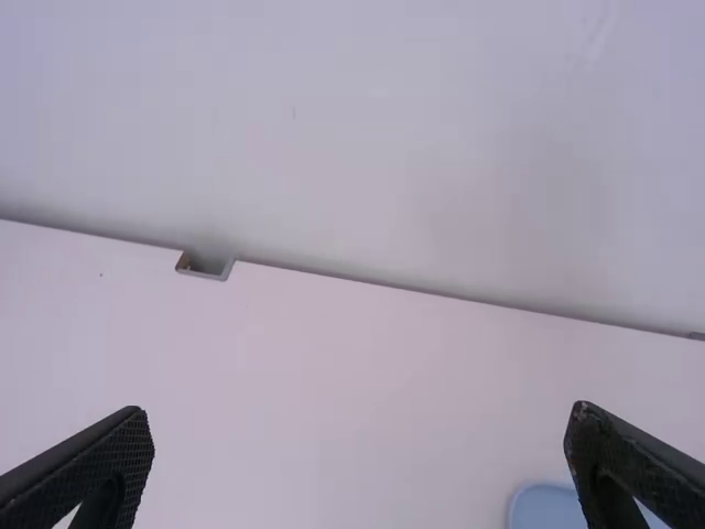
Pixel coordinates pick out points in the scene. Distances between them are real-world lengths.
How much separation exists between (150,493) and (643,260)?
0.507 m

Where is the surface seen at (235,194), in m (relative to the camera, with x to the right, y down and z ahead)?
(-0.127, -0.081, 0.463)

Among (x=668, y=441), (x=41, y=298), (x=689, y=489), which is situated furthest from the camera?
(x=41, y=298)

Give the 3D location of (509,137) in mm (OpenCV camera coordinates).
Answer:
(126, -107, 348)

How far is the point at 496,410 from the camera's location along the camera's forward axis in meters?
0.420

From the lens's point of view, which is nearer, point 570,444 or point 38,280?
point 570,444

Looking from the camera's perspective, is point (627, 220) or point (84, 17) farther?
point (627, 220)

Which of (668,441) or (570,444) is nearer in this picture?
(570,444)

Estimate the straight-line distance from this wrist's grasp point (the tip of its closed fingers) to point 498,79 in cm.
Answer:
29.8

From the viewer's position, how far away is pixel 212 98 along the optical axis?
374 mm

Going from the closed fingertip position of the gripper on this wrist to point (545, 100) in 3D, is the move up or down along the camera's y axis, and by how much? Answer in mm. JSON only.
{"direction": "up", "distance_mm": 160}

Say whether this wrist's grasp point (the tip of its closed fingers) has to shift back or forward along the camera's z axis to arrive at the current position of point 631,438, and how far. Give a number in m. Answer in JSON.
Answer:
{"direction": "back", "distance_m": 0.021}

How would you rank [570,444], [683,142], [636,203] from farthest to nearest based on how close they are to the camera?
[636,203]
[683,142]
[570,444]

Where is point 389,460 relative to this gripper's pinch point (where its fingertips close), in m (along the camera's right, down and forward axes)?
(0.031, 0.137, 0.295)

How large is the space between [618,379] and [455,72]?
0.351 m

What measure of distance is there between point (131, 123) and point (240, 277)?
0.193 meters

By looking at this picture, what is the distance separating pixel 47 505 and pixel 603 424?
0.312 ft

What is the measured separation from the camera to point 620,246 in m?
0.416

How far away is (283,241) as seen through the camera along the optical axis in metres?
0.508

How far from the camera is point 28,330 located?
0.452 metres

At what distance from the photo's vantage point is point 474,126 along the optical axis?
0.347m

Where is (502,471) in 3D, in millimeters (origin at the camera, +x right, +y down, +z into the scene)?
(134, 182, 387)

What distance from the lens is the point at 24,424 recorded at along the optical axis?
395mm

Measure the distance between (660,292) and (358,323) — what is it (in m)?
0.324

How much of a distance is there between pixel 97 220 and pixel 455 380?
476 millimetres

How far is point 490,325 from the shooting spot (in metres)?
0.477

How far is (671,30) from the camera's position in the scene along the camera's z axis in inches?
10.67
